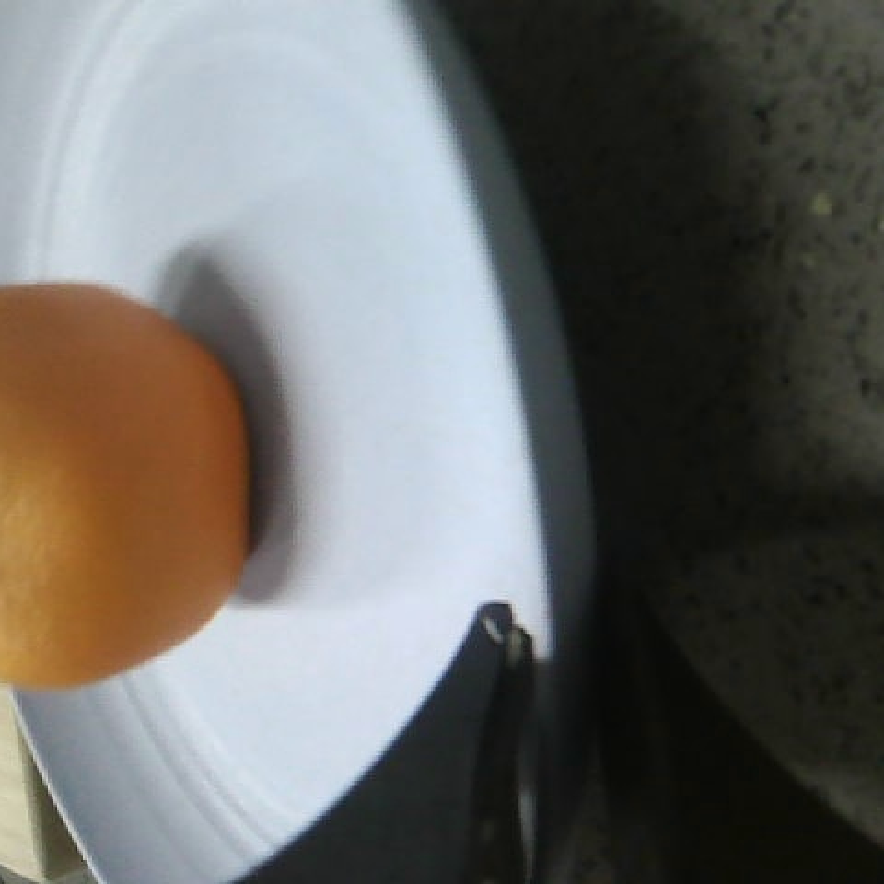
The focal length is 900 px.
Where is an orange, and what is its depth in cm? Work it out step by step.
Position in the image: (107, 474)
Opposite edges: (105, 290), (105, 674)
Size in pixels = 674 - 290 = 384 px
Physical size: about 6.6 cm
Depth = focal length * physical size / size in pixels = 900 * 6.6 / 384 = 15.5 cm
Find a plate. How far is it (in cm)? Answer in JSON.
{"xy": [277, 174], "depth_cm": 16.1}
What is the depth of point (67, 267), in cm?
22.0
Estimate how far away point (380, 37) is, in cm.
13.8
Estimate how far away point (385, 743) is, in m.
0.167
